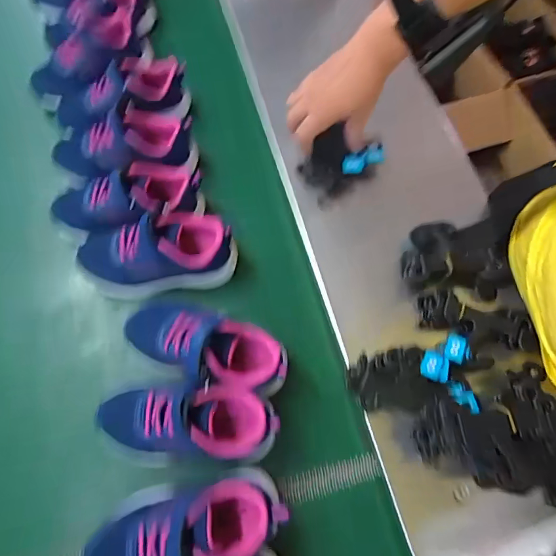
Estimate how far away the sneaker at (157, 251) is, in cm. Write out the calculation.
Edge pixels: (79, 265), (235, 241)
Physical span parallel to the image plane: about 17.3 cm
Span in pixels = sqrt((235 - 79)^2 + (265 - 241)^2) = 158 px
Focal length: about 400 px
Depth = focal length * physical span / span in pixels = 400 * 17.3 / 158 = 43.8 cm
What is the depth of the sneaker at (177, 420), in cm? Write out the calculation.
Edge pixels: (97, 424), (280, 422)
Physical span parallel to the image plane: about 17.4 cm
Span in pixels = sqrt((280 - 97)^2 + (424 - 422)^2) = 183 px
Depth = focal length * physical span / span in pixels = 400 * 17.4 / 183 = 38.0 cm
